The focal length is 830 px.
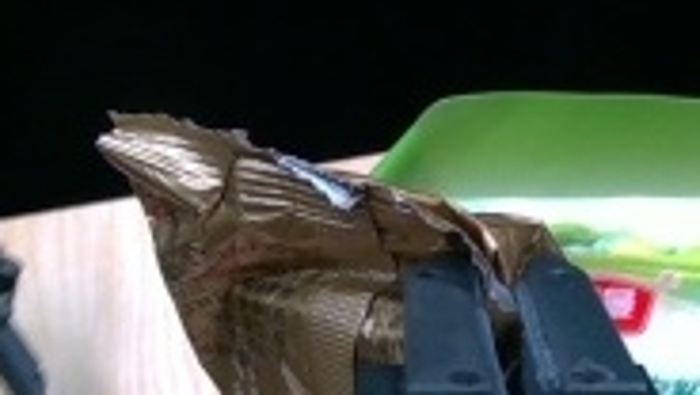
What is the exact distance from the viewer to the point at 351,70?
1294 millimetres

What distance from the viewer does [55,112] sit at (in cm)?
116.8

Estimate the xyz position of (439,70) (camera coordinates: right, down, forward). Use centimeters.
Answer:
(14.7, -20.4, 134.4)

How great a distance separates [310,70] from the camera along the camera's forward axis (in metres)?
1.270

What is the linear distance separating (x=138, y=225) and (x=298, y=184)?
449mm

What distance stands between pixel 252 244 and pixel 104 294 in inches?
15.39

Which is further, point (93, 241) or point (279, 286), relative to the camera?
point (93, 241)

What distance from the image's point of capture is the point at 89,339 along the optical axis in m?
0.459

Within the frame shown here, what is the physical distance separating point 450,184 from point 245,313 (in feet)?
0.368

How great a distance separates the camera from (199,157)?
12.8cm

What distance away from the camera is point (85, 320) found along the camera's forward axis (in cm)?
47.3

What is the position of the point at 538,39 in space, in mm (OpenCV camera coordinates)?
(314, -261, 1373)

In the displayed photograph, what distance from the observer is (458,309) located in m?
0.091

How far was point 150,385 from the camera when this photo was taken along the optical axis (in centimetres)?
42.9

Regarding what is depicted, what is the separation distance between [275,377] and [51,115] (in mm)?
1113

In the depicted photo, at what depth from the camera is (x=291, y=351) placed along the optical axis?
125 mm

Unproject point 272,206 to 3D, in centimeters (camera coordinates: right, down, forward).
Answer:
(-1.1, 0.2, 12.0)

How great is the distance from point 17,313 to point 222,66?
78.0 cm
